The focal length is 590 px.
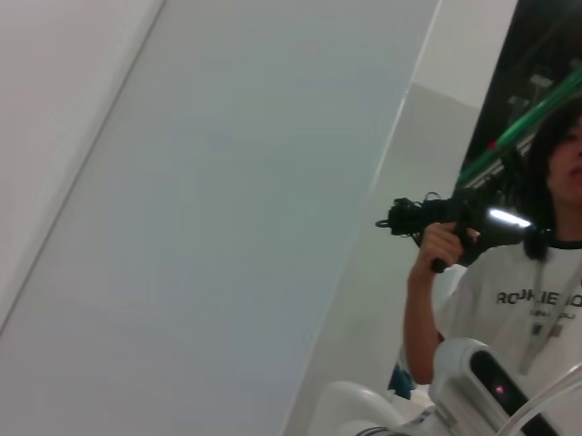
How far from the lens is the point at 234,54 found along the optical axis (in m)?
0.828

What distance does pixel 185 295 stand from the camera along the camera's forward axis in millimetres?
759

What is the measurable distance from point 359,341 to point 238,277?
3.301 feet

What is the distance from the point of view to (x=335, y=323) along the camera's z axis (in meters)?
1.703

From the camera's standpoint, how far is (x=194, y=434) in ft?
2.396

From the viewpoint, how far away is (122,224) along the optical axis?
77.0 centimetres

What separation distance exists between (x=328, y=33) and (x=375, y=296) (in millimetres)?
1027

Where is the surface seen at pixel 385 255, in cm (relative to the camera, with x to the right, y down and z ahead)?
(28.0, 11.1, 175.4)

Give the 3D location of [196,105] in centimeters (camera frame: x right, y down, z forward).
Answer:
(-12.8, -15.3, 80.9)

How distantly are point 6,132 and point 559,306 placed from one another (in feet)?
3.005

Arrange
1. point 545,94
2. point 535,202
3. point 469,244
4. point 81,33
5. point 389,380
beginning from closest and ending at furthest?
point 81,33 < point 469,244 < point 535,202 < point 389,380 < point 545,94

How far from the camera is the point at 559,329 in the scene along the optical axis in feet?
3.382

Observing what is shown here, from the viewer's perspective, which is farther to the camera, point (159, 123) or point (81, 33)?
point (159, 123)

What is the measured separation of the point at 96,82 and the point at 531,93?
3.807 metres

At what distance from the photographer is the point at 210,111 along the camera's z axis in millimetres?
808

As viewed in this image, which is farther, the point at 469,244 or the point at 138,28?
the point at 469,244

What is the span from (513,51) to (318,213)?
3.600m

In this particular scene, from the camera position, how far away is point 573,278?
3.525ft

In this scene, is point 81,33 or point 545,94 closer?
point 81,33

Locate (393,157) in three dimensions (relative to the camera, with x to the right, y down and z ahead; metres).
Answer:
(0.313, -0.183, 1.814)

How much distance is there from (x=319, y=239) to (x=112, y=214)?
26.9cm

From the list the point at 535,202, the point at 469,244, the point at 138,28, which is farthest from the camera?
the point at 535,202

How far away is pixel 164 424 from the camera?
0.729 metres
